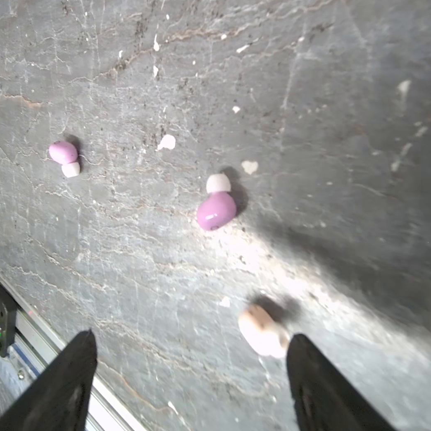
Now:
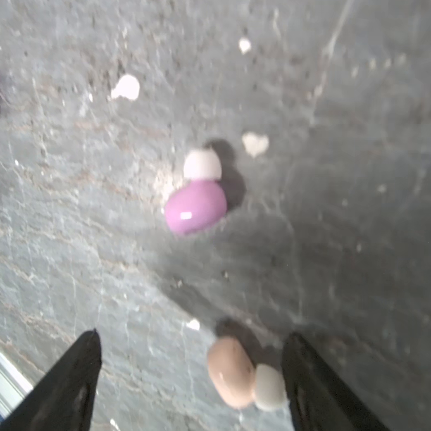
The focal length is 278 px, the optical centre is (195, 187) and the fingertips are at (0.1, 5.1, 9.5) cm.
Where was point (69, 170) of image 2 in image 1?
[131, 201]
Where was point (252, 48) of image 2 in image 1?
[240, 110]
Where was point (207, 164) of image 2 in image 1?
[221, 182]
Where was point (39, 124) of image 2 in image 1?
[110, 173]
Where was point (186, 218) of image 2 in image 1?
[209, 218]
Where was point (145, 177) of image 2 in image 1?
[182, 198]
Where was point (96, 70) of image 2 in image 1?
[147, 133]
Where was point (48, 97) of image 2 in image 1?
[116, 154]
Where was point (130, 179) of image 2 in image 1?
[173, 201]
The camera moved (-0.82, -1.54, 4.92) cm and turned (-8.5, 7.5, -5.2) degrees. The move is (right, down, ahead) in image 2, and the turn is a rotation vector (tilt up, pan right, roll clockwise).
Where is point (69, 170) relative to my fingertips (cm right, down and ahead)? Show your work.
Match in image 1: (131, 201)
Lens distortion: small
Corrected for the turn = (131, 201) rotated by (8.5, -7.5, 5.2) degrees = (92, 152)
Parallax in x = 92 - 69 = 23 px
Pixels from centre = 92 - 195 = -103 px
Depth = (focal length × move right - pixels from centre × move ahead) / parallax = (278 × (-0.82) - (-103) × 4.92) / 23 = (-227.96 - (-506.76)) / 23 = 278.8 / 23 = 12.1 cm
Right of the camera = (x - centre x) × depth / focal length = (69 - 195) × 12.1 / 278 = -5.5 cm
Down from the camera = (y - centre y) × depth / focal length = (170 - 187) × 12.1 / 278 = -0.7 cm
From the fingertips = (right, down, depth) - fingertips = (-5.5, -0.7, 12.1) - (0.1, 5.1, 9.5) = (-5.6, -5.8, 2.6) cm
Would closing now pinch that exact spot? no
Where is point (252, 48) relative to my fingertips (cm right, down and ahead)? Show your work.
Match in image 1: (240, 110)
Lens distortion: small, but non-square pixels can throw off triangulation
Estimated depth ≈ 8.2 cm
Right of the camera ≈ 1.7 cm
Down from the camera ≈ -3.8 cm
From the fingertips = (right, down, depth) - fingertips = (1.7, -3.8, 8.2) - (0.1, 5.1, 9.5) = (1.6, -8.9, -1.3) cm
Would closing now pinch that exact spot? no
